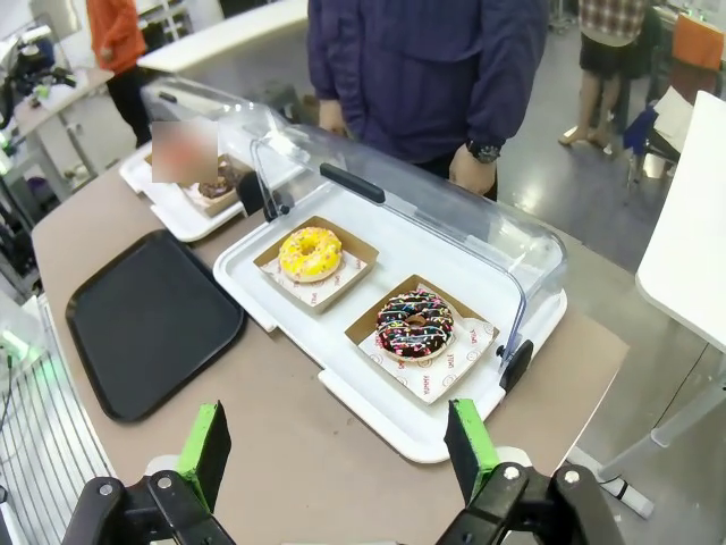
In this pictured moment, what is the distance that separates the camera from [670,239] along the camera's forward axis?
22.02 inches

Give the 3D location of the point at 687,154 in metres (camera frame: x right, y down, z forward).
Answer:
(0.770, -0.299, 0.718)

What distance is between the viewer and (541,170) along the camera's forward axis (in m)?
2.148

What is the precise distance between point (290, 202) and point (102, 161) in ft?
8.864

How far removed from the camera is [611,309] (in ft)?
4.873

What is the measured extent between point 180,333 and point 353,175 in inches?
13.48

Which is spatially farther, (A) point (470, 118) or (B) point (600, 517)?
(A) point (470, 118)

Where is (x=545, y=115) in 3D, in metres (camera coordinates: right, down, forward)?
(1.303, -1.190, 2.574)

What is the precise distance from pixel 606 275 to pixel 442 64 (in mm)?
1401

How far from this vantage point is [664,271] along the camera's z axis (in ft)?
1.704

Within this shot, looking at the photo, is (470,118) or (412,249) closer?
(412,249)

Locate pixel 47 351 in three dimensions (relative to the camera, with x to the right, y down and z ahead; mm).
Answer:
(-666, 148, 672)

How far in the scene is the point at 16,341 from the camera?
0.647m

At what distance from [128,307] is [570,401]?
674mm

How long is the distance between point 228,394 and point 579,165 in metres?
2.367

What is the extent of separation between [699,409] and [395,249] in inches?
28.01

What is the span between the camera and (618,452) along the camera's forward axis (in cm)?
111.7

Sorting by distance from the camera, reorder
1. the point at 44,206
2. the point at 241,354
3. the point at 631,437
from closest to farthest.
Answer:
1. the point at 241,354
2. the point at 631,437
3. the point at 44,206

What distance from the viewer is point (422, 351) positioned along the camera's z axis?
46.4 cm

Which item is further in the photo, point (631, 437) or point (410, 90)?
point (631, 437)

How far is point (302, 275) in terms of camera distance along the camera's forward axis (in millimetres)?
569

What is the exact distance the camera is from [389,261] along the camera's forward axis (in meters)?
0.599

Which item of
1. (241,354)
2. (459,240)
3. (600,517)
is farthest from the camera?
(241,354)
